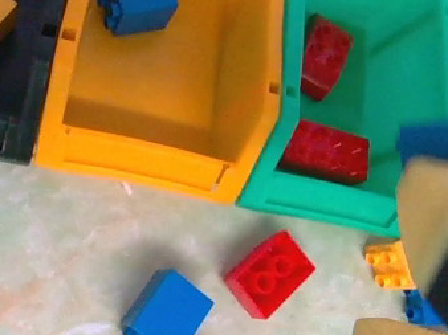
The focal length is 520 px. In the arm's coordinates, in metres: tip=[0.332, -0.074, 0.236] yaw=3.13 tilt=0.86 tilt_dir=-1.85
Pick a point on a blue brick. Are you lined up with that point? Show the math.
Blue brick: pixel (138, 1)
Where the gripper would land, going straight down: (57, 311)
Error right in the picture: about 0.031 m
Error up in the picture: about 0.186 m
Picture right, in the arm's axes = (cos(yaw), sin(yaw)) = (cos(3.13), sin(3.13)) = (-1.000, 0.012)
Picture up, in the arm's axes = (-sin(yaw), cos(yaw)) = (-0.012, -1.000)
Move = error right * picture right + error up * picture up = 0.031 * (-1.000, 0.012) + 0.186 * (-0.012, -1.000) = (-0.033, -0.186) m
Target = tip + move = (0.332, -0.074) + (-0.033, -0.186) = (0.299, -0.260) m
Length of the move = sqrt((-0.033)^2 + (-0.186)^2) = 0.189 m
Lined up (within 0.02 m)? 0.189 >= 0.02, so no
